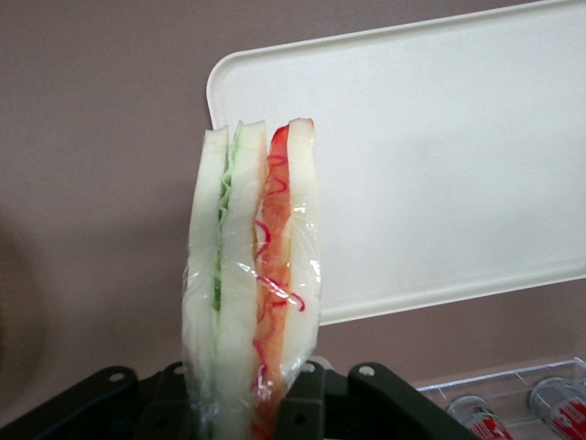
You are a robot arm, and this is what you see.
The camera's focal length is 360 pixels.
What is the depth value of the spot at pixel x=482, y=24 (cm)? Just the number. 31.6
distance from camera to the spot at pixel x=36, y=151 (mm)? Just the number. 326
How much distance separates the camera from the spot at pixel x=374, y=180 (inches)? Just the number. 13.5
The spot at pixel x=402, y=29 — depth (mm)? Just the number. 314
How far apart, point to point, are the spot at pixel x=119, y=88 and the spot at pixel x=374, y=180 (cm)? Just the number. 24.8
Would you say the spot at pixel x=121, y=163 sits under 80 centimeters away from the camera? yes
